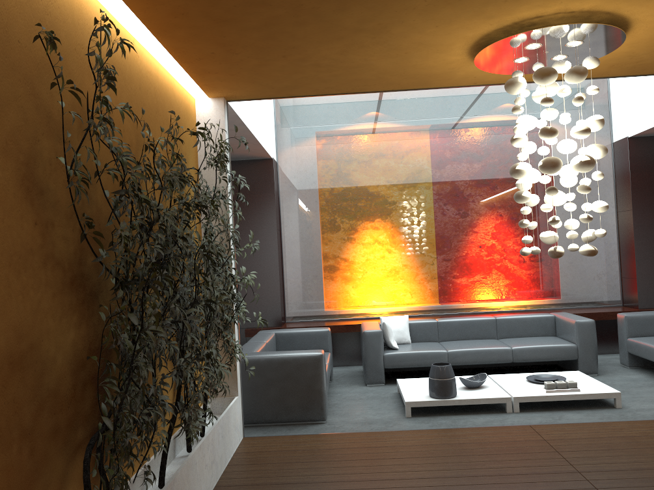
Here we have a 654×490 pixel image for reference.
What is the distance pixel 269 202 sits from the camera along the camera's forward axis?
8.21 meters

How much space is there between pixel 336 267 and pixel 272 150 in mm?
1958

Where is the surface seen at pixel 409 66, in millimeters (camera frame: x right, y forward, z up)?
(641, 4470, 1382)

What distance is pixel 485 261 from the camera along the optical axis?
856 centimetres

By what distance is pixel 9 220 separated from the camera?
2.18 metres

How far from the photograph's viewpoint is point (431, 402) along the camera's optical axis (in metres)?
5.46

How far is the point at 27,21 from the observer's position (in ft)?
7.80

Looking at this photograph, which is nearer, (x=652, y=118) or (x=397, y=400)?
(x=397, y=400)

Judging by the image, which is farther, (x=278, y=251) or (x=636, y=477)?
(x=278, y=251)

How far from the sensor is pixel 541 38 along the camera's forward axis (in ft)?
12.5

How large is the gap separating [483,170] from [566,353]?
3.05 metres

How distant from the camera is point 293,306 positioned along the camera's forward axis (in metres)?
8.66

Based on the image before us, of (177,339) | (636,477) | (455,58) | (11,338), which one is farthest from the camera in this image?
(455,58)

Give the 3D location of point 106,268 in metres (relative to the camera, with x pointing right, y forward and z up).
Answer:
(-1.03, 2.70, -0.11)

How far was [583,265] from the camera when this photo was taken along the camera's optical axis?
8497 millimetres

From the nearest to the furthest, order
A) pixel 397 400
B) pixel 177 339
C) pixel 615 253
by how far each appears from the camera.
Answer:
pixel 177 339 < pixel 397 400 < pixel 615 253

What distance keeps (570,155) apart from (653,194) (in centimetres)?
124

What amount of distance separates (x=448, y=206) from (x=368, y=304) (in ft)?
6.17

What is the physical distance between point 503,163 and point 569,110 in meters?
1.25

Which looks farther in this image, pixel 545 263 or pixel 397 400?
pixel 545 263

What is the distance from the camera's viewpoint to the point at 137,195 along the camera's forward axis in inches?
104

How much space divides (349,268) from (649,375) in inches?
161

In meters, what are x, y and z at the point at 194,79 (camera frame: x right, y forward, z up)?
(-1.03, 4.50, 1.29)
